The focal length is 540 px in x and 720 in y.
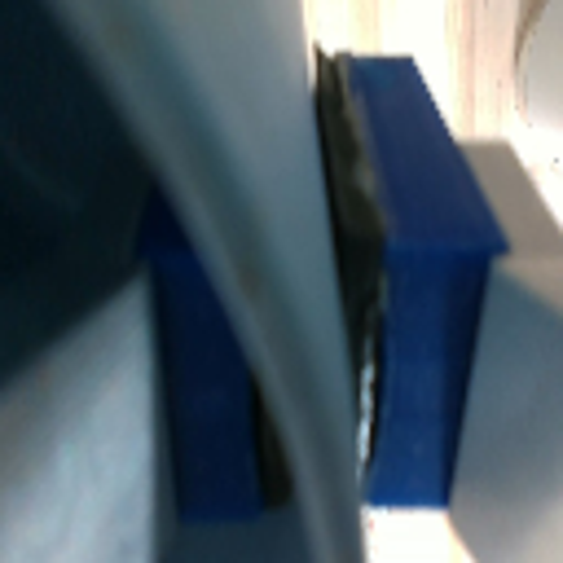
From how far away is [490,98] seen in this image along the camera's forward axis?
0.57 meters

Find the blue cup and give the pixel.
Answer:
(420, 266)

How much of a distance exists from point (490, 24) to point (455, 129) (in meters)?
0.08

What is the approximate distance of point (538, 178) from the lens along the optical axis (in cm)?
61.1

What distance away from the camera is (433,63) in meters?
0.55

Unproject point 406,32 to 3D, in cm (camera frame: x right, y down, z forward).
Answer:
(12.3, -18.2, 53.9)

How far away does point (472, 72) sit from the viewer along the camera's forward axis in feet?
1.84

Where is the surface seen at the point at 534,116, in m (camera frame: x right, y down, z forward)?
(0.265, -0.129, 0.577)

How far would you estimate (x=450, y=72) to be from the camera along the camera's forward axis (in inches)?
21.97

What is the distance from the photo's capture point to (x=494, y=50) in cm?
55.8

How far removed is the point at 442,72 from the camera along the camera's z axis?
1.827 ft

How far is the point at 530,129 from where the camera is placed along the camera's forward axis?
59.1 centimetres
